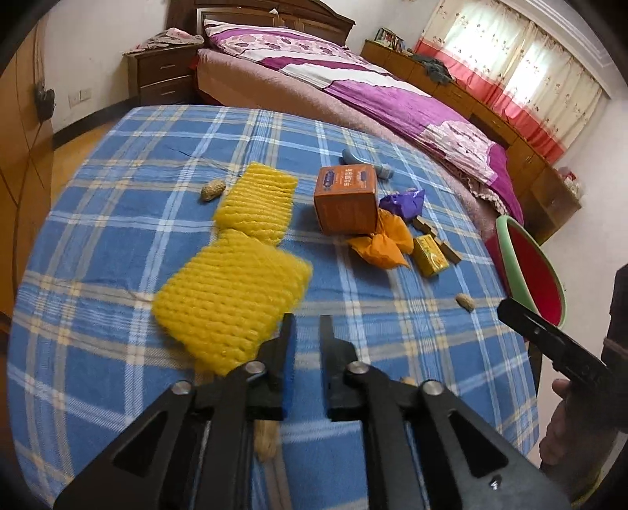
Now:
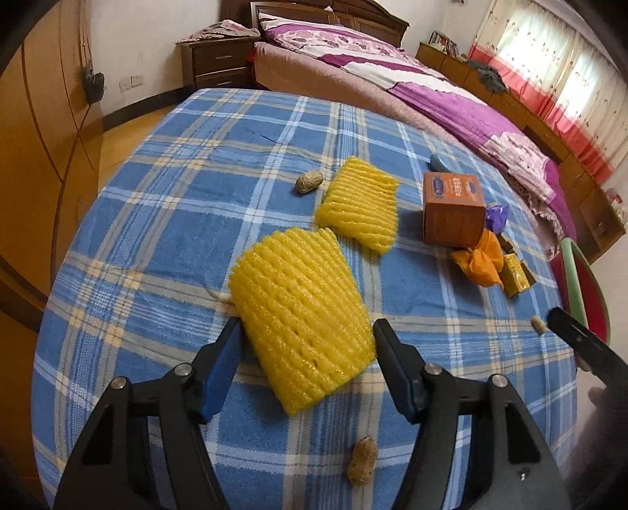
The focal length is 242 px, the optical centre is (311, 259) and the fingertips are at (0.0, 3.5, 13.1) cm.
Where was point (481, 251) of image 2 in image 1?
[383, 235]
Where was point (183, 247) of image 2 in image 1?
[109, 258]
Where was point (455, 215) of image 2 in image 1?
[344, 204]
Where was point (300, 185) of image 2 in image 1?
[204, 194]
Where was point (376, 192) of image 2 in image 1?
[273, 191]
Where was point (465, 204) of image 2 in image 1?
[352, 192]
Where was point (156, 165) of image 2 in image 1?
[91, 188]
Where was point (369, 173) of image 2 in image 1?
[267, 176]
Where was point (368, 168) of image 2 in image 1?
[266, 171]
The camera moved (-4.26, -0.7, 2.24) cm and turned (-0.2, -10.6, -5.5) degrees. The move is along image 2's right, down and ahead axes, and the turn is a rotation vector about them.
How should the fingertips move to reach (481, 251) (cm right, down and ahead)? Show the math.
Match in image 1: (383, 235)
Lens distortion: too large to triangulate
Depth ~ 17.0 cm
Right of the camera ~ 14.5 cm
Down from the camera ~ -0.7 cm
From the fingertips = (right, down, depth) - fingertips = (14.5, -0.7, 17.0) - (0.0, 3.5, 13.1) = (14.5, -4.2, 3.9) cm
Between the fingers? no
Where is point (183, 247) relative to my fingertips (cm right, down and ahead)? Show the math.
Match in image 1: (109, 258)
Lens distortion: too large to triangulate
Depth ~ 14.0 cm
Right of the camera ~ -8.3 cm
Down from the camera ~ -0.8 cm
From the fingertips = (right, down, depth) - fingertips = (-8.3, -0.8, 14.0) - (0.0, 3.5, 13.1) = (-8.3, -4.3, 0.9) cm
Between the fingers? no
